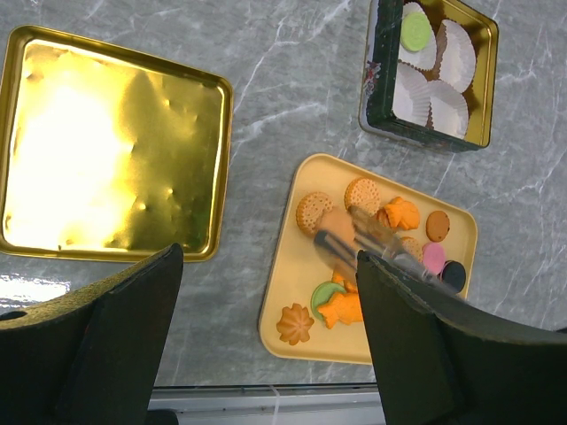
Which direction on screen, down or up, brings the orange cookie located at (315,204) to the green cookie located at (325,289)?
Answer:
down
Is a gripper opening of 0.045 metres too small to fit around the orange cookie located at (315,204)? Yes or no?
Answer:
no
